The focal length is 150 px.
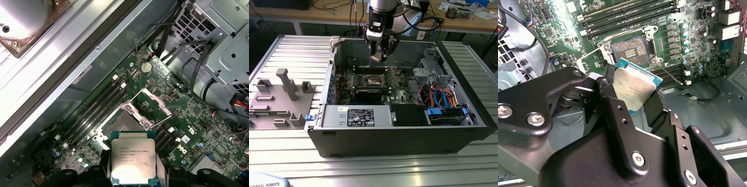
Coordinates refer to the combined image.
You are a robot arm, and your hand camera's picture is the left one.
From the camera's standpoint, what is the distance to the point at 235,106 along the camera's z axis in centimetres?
27.4

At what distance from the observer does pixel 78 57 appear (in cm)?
14.1

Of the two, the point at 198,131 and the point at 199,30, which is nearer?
the point at 199,30

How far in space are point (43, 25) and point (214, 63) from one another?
1.044 ft

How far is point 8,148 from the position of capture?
0.464 ft

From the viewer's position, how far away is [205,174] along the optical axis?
97mm

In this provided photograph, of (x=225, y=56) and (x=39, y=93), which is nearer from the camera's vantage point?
(x=39, y=93)

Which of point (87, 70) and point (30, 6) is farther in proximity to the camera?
point (30, 6)

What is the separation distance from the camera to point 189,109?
0.942 feet

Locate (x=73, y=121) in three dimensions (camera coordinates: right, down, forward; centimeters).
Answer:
(-9.5, 4.8, 28.6)

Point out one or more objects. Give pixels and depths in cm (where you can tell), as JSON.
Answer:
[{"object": "cpu cover", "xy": [157, 102]}, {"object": "motherboard", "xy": [194, 129], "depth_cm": 28.6}]

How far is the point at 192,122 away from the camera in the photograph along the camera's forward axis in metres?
0.29

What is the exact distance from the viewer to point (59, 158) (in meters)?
0.28

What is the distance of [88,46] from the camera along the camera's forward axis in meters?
0.14

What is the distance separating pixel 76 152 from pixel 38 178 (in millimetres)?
71

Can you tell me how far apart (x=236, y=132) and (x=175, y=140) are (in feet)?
0.37

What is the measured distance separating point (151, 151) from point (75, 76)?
0.10 meters

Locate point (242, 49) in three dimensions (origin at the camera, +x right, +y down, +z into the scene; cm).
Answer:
(16.1, -6.2, 20.7)
